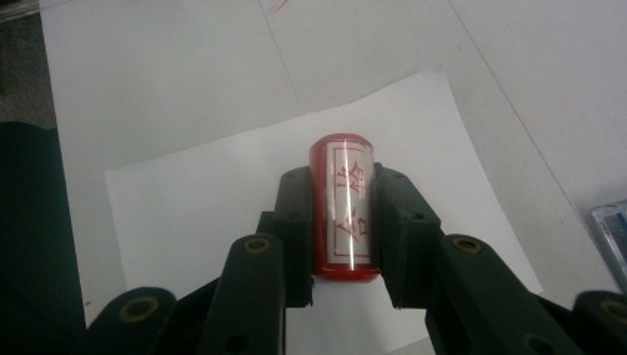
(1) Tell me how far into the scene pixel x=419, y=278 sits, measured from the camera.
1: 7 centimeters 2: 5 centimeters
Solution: 1
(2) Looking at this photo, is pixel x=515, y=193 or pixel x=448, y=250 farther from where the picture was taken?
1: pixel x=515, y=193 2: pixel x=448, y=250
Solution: 1
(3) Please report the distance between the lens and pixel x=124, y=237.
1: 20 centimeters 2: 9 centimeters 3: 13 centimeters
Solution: 3
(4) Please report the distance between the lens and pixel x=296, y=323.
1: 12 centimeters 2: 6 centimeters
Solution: 1
